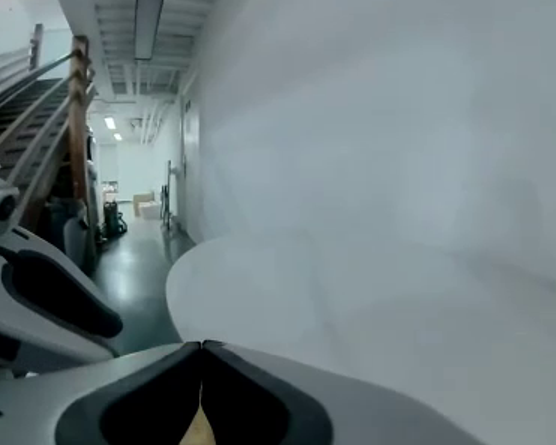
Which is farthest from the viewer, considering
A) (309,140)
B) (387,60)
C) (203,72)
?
(203,72)

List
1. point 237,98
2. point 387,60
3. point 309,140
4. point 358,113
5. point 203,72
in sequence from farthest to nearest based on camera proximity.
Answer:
point 203,72 → point 237,98 → point 309,140 → point 358,113 → point 387,60

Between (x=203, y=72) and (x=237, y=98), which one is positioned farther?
(x=203, y=72)

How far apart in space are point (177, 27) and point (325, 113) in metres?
2.705

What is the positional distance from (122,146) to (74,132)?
6.515 feet

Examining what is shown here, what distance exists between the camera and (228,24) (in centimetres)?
159.7

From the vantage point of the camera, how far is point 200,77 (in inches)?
95.37

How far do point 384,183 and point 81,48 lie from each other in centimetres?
296.6

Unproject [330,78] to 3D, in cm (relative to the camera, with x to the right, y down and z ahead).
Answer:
(24.9, -59.7, 89.4)

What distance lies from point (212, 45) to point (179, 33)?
0.895 m

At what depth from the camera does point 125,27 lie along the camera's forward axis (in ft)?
5.847

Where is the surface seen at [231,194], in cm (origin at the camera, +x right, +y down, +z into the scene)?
(-38.0, -24.0, 185.6)

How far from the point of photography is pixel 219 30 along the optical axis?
177.4cm

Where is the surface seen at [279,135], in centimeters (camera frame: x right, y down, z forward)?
(2.3, -48.5, 124.8)

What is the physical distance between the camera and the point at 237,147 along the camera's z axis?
5.569 feet

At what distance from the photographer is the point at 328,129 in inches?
37.39

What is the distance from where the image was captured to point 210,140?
2.211m

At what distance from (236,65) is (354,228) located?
1.569 meters

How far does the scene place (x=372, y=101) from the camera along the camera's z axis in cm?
76.0

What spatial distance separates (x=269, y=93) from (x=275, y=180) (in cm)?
53.0

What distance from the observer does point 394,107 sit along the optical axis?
696 mm

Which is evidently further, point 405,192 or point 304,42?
point 304,42

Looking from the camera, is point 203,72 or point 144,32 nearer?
point 144,32
